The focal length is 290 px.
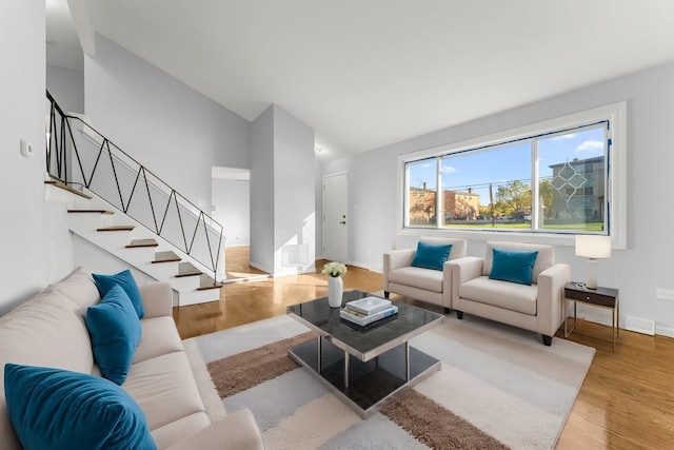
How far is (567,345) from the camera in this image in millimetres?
2619

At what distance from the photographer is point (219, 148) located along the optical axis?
6.00m

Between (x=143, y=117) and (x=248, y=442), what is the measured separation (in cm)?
604

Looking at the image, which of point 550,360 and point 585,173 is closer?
point 550,360

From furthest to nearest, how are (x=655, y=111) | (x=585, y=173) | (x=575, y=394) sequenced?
(x=585, y=173)
(x=655, y=111)
(x=575, y=394)

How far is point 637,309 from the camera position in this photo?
2.89 metres

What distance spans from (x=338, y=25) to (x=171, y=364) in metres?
3.57

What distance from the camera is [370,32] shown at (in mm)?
3197

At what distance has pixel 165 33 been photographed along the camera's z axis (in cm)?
438

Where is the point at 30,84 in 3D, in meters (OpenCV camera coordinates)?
(-1.99, -0.91, 1.87)

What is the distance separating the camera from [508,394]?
1.92 metres

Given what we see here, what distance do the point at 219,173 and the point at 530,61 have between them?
20.2 feet

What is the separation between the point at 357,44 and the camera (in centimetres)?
343

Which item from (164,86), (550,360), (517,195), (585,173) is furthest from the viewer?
(164,86)

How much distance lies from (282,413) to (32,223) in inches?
80.5

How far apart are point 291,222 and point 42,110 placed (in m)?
3.81

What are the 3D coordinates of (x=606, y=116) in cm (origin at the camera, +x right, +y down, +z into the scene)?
(284, -115, 306)

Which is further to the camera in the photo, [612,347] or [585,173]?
[585,173]

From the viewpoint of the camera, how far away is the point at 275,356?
240 centimetres

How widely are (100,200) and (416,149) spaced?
190 inches

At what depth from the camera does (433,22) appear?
9.39ft

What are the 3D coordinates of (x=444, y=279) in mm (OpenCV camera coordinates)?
(1240, 629, 3320)

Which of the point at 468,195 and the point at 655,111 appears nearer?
the point at 655,111
